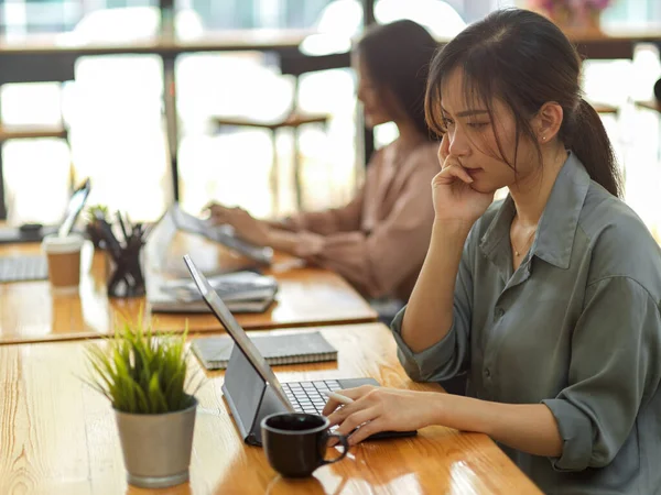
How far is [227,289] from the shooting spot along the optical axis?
2.05 metres

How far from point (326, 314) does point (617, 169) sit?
2.26ft

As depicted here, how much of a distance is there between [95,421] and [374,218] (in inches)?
62.0

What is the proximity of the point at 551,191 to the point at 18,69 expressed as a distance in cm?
416

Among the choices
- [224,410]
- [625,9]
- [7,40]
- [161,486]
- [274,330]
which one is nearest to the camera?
[161,486]

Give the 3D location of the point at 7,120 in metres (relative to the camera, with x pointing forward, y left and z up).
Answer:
(7.22, 2.34, 0.92)

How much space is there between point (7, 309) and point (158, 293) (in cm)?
32

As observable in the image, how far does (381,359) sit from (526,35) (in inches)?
23.5

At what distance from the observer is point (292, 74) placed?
5.01 meters

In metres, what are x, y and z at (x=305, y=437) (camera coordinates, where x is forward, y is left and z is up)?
(1.12, 0.03, -0.21)

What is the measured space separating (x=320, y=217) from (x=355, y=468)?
183cm

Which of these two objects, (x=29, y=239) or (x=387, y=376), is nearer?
(x=387, y=376)

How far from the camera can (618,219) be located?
1.42 metres

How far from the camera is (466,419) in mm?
1320

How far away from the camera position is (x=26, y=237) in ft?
9.23

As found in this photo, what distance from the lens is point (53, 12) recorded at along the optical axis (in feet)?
22.4

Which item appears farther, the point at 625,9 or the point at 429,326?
the point at 625,9

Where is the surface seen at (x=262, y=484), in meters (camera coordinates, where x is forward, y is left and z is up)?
(1.16, 0.08, -0.28)

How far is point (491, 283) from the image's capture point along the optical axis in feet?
5.33

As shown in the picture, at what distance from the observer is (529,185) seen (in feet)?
5.02

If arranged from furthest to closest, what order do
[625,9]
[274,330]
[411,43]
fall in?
[625,9] → [411,43] → [274,330]

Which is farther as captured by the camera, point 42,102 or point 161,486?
point 42,102

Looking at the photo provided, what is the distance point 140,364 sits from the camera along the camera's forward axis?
3.71 ft
